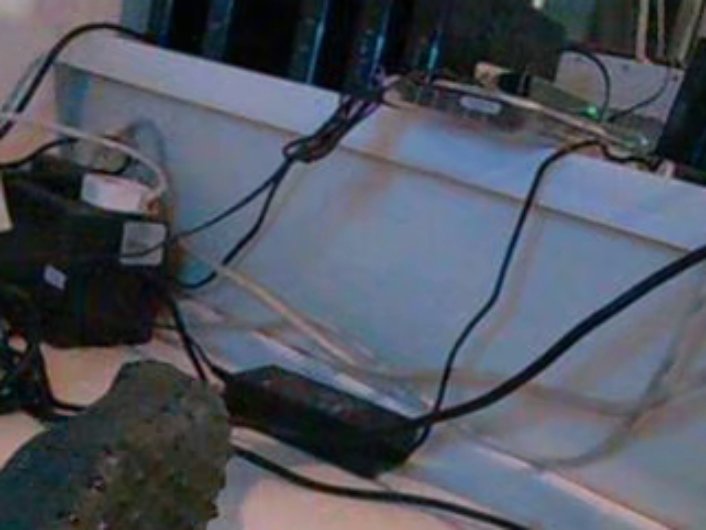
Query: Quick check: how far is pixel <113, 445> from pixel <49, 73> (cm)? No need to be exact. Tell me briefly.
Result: distance from pixel <113, 445> to pixel <49, 73> is roughly 82 centimetres
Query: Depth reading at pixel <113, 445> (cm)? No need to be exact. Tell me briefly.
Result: Pixel <113, 445> is at a depth of 8 centimetres.
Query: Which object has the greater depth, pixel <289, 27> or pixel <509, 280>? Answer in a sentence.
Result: In this photo, of pixel <289, 27> and pixel <509, 280>, the more distant one is pixel <289, 27>.
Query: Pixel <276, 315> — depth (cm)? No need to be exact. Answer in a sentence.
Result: In this image, the depth of pixel <276, 315> is roughly 68 centimetres.
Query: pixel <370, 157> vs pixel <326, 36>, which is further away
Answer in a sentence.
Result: When pixel <370, 157> and pixel <326, 36> are compared by camera distance, the farther is pixel <326, 36>.
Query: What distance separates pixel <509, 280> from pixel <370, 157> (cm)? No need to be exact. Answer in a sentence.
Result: A straight line from pixel <509, 280> to pixel <370, 157> would be 14 centimetres long.
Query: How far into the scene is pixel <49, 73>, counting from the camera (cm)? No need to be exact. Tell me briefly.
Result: The camera's distance to pixel <49, 73> comes out to 84 centimetres.
